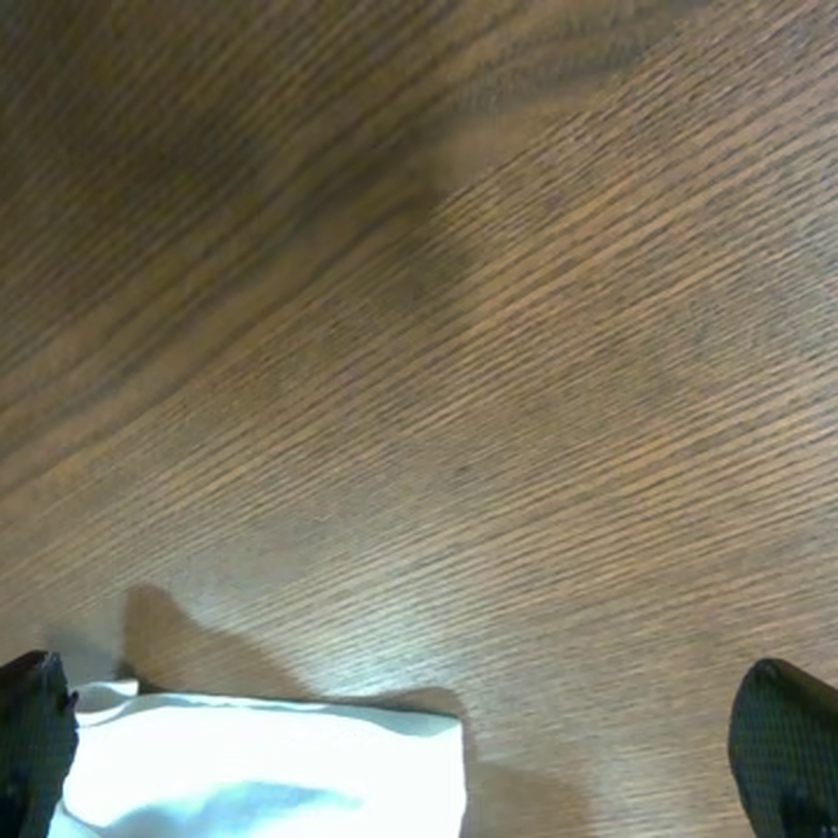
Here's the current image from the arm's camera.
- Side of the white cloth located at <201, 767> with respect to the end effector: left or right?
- left
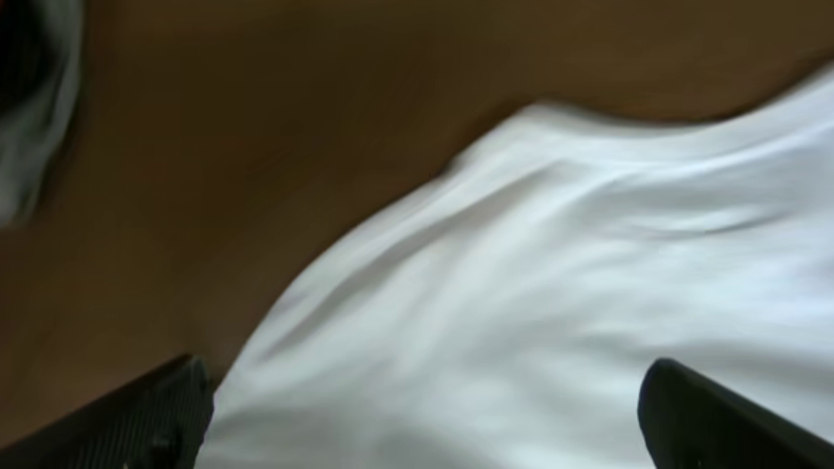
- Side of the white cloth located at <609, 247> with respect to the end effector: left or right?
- right
